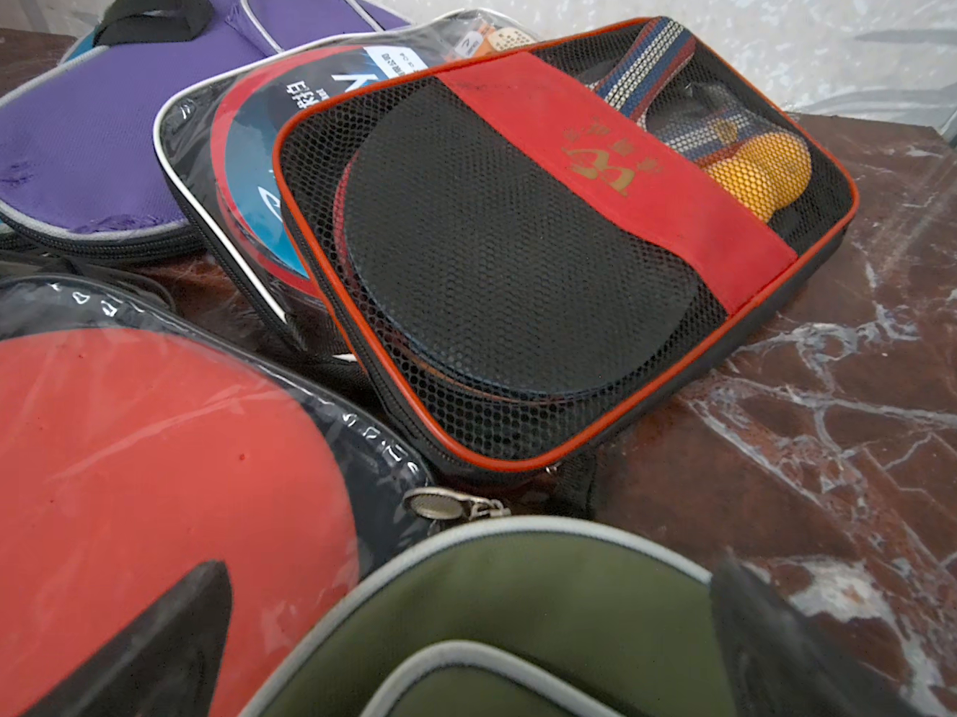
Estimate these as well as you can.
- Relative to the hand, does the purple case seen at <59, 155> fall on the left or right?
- left
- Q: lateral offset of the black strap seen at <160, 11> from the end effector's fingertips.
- left by 17.8 cm
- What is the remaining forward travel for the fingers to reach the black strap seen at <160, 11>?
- approximately 25.6 cm
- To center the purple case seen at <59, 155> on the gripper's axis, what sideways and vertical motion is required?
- left by 18.7 cm and up by 4.7 cm
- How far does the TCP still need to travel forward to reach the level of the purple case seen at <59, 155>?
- approximately 16.1 cm
